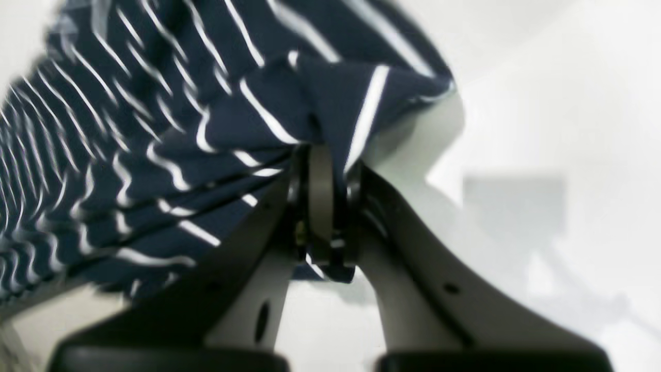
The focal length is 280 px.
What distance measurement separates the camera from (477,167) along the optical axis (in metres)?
0.145

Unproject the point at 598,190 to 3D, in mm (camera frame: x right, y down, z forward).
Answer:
(123, 2, 129)

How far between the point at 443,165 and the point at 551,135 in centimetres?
5.0

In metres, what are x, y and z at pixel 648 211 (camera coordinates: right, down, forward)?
(0.141, 0.011, 0.123)

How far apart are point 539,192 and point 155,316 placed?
0.523ft

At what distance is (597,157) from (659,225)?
38 millimetres

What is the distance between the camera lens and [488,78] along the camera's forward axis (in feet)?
0.464

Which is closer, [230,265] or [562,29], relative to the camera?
[230,265]

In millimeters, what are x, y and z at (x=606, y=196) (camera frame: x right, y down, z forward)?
(126, 4, 128)

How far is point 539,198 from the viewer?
0.449ft

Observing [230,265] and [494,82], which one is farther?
[494,82]

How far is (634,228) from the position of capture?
12.5cm

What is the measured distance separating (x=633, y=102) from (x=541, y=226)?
2.59 inches

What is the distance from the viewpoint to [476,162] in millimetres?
145

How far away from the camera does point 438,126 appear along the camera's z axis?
0.493 feet

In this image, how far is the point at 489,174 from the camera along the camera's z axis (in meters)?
0.144

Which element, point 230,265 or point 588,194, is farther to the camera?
point 588,194

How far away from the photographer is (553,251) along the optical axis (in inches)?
5.36

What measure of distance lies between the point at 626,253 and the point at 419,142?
0.348 ft

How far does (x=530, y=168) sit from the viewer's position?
13.7 centimetres

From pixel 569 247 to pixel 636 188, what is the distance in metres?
0.037
